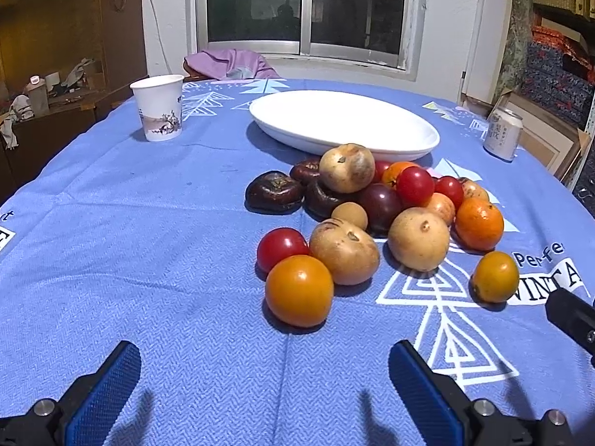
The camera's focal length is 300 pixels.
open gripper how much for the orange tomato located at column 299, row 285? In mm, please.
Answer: 35mm.
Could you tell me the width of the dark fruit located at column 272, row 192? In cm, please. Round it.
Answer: 5cm.
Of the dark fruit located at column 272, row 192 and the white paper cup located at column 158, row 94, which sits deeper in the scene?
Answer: The white paper cup.
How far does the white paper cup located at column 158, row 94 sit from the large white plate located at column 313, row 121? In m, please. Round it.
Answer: 0.22m.
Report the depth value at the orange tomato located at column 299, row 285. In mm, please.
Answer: 149mm.
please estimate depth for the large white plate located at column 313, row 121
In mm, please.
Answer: 404mm.
